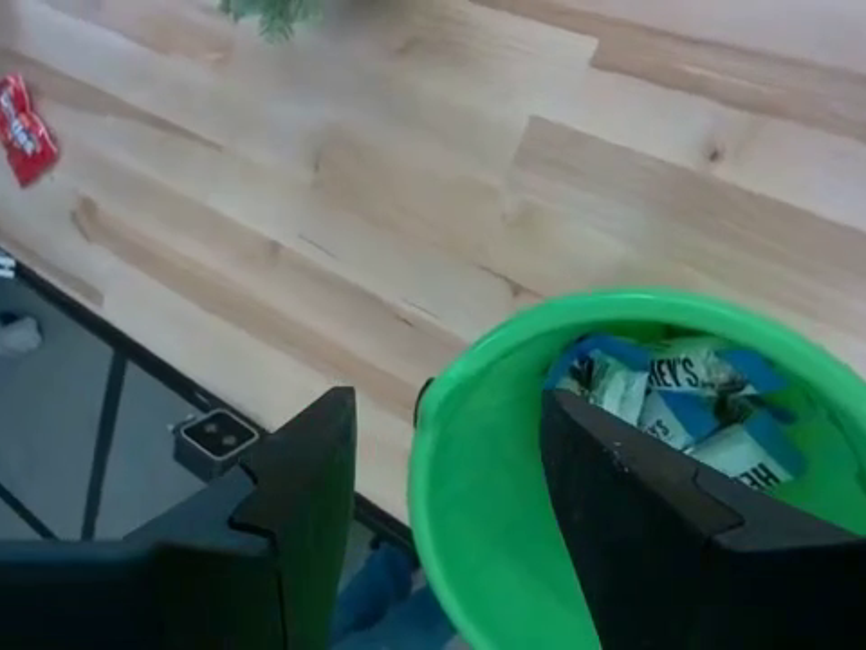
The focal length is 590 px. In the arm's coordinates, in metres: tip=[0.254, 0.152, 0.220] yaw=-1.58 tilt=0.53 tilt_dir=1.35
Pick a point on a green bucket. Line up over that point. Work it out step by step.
Green bucket: pixel (486, 524)
Going straight down, the gripper lands at: (589, 314)
Offset right in the picture ≈ -0.045 m
Offset up in the picture ≈ -0.109 m
Picture right, in the arm's axes = (cos(yaw), sin(yaw)) = (cos(-1.58), sin(-1.58)) = (-0.009, -1.000)
Picture up, in the arm's axes = (-sin(yaw), cos(yaw)) = (1.000, -0.009)
Move = offset right * picture right + offset up * picture up = -0.045 * (-0.009, -1.000) + (-0.109) * (1.000, -0.009) = (-0.109, 0.046) m
Goal = tip + move = (0.254, 0.152) + (-0.109, 0.046) = (0.145, 0.198) m
Distance to move = sqrt((-0.109)^2 + 0.046^2) = 0.118 m
Lined up to begin with (within 0.02 m)? 0.118 >= 0.02, so no
